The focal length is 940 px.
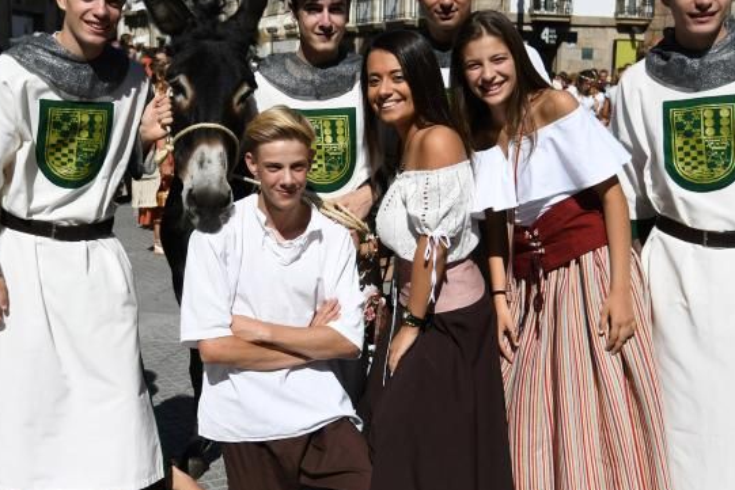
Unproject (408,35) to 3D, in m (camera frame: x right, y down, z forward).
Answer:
(0.13, -0.70, 3.17)

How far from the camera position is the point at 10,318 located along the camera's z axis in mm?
3248

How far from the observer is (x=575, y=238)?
10.4ft

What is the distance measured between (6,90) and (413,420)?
1.75 meters

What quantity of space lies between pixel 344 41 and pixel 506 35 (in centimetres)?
100

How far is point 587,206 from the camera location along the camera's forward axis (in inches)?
124

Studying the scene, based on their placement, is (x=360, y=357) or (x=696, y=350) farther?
(x=360, y=357)

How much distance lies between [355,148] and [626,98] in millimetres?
1066

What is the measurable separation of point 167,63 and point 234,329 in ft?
3.83

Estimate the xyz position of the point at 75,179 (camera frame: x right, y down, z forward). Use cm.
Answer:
(-103, -23, 328)

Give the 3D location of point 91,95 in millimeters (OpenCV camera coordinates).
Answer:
(-970, -525, 3271)

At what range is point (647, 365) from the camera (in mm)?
3182

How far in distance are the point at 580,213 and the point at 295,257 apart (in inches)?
38.9

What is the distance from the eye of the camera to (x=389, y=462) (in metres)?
3.07

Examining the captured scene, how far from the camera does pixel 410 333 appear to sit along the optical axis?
310 centimetres

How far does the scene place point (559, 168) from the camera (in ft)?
10.1

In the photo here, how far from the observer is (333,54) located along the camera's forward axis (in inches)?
149

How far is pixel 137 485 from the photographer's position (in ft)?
11.0

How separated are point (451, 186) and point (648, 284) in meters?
0.79
